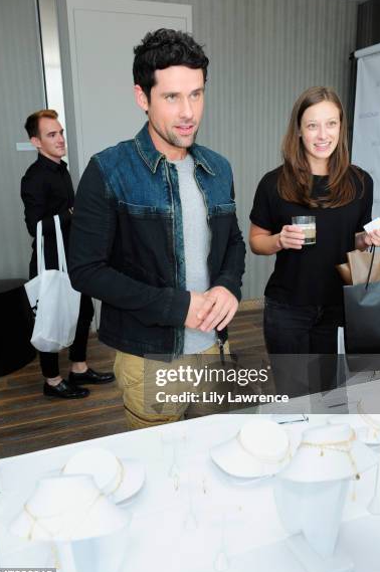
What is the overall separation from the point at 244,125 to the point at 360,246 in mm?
2896

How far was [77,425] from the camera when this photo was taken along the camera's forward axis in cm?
255

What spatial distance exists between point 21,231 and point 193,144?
2.72 m

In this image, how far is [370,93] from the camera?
3998mm

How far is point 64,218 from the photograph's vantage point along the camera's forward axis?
2.62 m

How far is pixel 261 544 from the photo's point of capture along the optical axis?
2.68 feet

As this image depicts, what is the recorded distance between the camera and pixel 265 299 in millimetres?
1834

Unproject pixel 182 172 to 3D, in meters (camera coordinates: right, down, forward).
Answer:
(-0.02, -0.34, 1.37)

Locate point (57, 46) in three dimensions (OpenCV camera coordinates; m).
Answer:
(-0.99, -1.80, 3.44)

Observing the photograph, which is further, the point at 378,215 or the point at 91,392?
the point at 378,215

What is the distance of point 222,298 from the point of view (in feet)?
4.09

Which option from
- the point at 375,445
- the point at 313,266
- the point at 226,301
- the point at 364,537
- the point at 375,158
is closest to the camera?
the point at 364,537

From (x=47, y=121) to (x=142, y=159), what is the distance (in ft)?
5.20

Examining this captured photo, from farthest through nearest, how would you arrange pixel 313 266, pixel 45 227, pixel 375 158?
pixel 375 158
pixel 45 227
pixel 313 266

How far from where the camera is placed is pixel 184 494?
93cm

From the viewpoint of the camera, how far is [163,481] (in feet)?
3.18

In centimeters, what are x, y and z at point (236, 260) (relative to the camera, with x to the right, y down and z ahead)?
(15, -8, 149)

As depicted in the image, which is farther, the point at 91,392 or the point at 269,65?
the point at 269,65

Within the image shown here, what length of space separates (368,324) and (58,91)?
10.1 ft

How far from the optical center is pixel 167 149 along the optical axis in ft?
4.40

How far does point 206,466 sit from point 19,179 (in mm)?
3265

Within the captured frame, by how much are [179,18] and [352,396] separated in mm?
3626

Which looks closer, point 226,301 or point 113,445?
point 113,445
